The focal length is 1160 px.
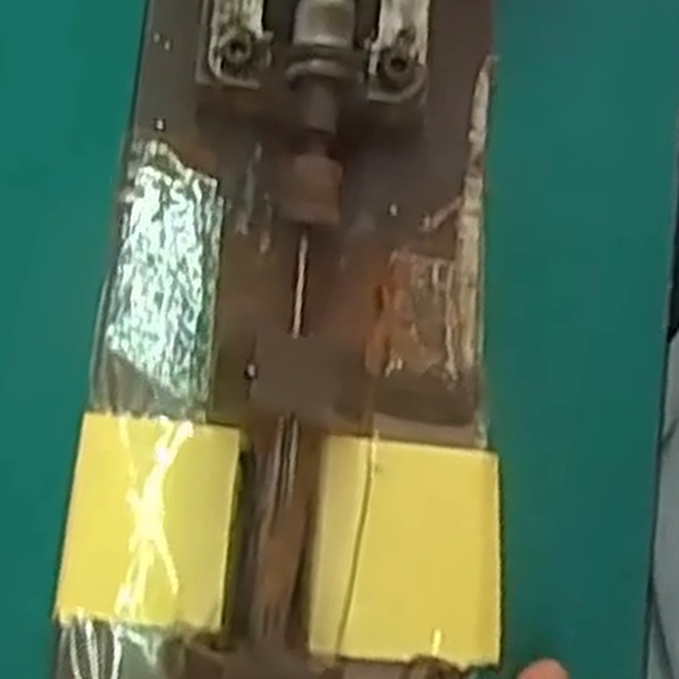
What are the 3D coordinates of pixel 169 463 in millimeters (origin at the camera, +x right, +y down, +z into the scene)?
(-44, 32, 298)

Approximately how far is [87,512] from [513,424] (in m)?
0.11

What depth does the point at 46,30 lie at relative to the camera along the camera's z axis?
32.8 cm

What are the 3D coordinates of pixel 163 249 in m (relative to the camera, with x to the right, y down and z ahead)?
(-0.047, -0.024, 0.309)

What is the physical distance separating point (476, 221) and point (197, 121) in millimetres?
81

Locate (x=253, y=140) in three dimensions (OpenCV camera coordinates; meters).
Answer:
(-0.024, -0.055, 0.318)

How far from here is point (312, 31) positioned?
0.27 m

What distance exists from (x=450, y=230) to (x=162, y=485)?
10.2cm

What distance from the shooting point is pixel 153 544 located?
11.57 inches

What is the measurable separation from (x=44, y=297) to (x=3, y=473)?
5.0 cm

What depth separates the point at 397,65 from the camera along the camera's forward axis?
0.970 ft

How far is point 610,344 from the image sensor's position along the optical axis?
12.51 inches

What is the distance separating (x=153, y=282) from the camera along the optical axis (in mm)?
308

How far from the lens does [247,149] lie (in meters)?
0.32

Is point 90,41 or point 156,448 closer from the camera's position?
point 156,448

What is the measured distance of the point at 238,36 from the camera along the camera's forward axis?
0.30m

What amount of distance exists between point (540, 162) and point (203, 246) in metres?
0.10

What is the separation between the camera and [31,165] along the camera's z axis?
32.5 centimetres

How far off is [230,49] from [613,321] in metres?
0.12
